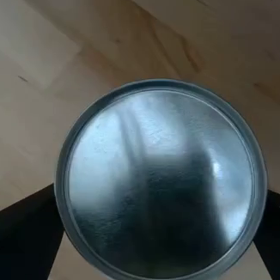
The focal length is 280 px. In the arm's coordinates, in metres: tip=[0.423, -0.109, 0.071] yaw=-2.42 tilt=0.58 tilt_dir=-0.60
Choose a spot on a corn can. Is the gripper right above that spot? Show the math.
Corn can: pixel (161, 181)
Going straight down, the gripper lands at: (162, 197)
Gap right in the picture ≈ 0.003 m
Gap up in the picture ≈ 0.004 m
Picture right, in the arm's axes = (cos(yaw), sin(yaw)) = (cos(-2.42), sin(-2.42)) = (-0.751, -0.661)
Picture up, in the arm's axes = (-sin(yaw), cos(yaw)) = (0.661, -0.751)
Move = gap right · picture right + gap up · picture up = 0.003 · (-0.751, -0.661) + 0.004 · (0.661, -0.751) = (0.000, -0.005) m
Target = tip + move = (0.423, -0.109) + (0.000, -0.005) = (0.423, -0.114) m
Distance to move = √(0.000² + (-0.005)²) = 0.005 m
Lined up (within 0.02 m)? 0.005 < 0.02, so yes
